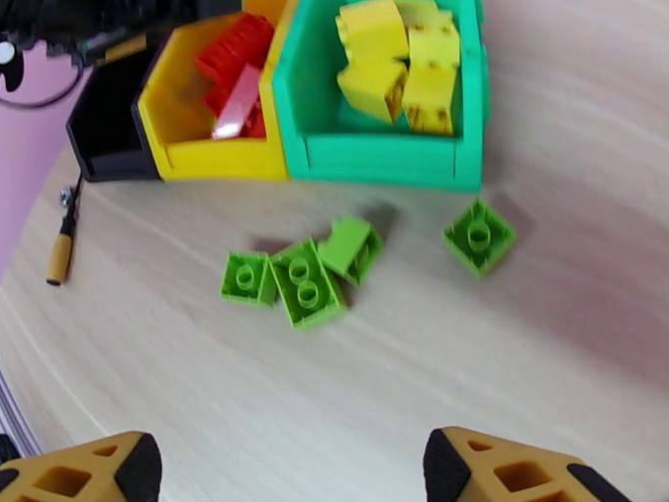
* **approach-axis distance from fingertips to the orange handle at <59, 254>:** 28.9 cm
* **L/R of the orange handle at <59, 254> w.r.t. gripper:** Left
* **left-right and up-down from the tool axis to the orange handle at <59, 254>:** Left 24.2 cm, then down 10.2 cm
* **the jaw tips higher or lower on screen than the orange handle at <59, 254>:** Lower
